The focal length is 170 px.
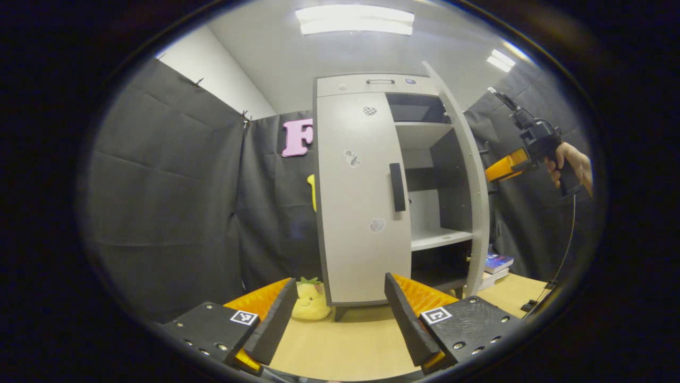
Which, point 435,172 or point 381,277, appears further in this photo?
point 435,172

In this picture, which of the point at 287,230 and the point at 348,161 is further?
the point at 287,230

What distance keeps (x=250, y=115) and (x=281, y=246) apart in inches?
48.41

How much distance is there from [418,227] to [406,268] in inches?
13.64

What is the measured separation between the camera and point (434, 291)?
0.09 metres

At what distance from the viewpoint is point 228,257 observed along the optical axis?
2.609ft

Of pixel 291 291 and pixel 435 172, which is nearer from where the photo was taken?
pixel 291 291

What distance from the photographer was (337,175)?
50.5 cm

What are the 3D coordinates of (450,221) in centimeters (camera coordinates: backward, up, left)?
(-63.7, -13.3, -49.5)

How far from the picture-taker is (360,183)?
0.49 m

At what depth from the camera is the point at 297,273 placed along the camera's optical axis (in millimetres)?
995

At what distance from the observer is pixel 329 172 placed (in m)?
0.51

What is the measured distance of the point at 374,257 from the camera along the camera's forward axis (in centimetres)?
47.2

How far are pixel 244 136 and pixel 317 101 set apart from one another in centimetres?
83.4

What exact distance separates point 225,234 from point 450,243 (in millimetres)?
1119

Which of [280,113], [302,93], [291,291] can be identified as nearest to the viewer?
[291,291]

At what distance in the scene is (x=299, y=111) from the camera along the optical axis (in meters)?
1.16

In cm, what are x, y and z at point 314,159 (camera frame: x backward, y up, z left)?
(-51.9, 12.4, 7.9)

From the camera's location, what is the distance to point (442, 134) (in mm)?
583

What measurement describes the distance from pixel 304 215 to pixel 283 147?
1.822ft

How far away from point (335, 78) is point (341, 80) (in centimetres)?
3.4

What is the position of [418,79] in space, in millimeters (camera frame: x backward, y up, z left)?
(-514, 566, -344)

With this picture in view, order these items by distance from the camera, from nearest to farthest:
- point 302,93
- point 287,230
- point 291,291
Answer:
point 291,291 < point 287,230 < point 302,93
